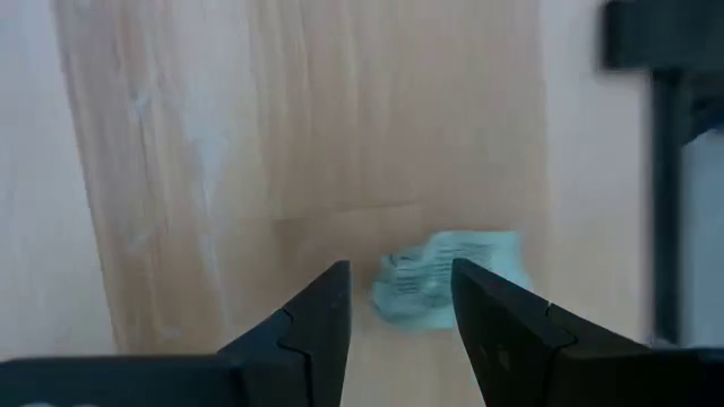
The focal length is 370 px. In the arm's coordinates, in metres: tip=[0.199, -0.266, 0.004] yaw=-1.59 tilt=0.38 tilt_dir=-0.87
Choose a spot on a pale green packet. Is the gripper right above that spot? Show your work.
Pale green packet: at (411, 286)
Spot straight below the gripper: (384, 261)
Gap right in the image ≈ 0.008 m
Gap up in the image ≈ -0.009 m
Image right, in the arm's axes = (cos(yaw), sin(yaw)) = (cos(-1.59), sin(-1.59)) = (-0.019, -1.000)
Image up, in the arm's axes = (-sin(yaw), cos(yaw)) = (1.000, -0.019)
Move = gap right × image right + gap up × image up = 0.008 × (-0.019, -1.000) + (-0.009) × (1.000, -0.019) = (-0.009, -0.008) m
Target = tip + move = (0.199, -0.266) + (-0.009, -0.008) = (0.190, -0.274) m
Length of the move = √((-0.009)² + (-0.008)²) = 0.012 m
Lined up (within 0.02 m)? 0.012 < 0.02, so yes
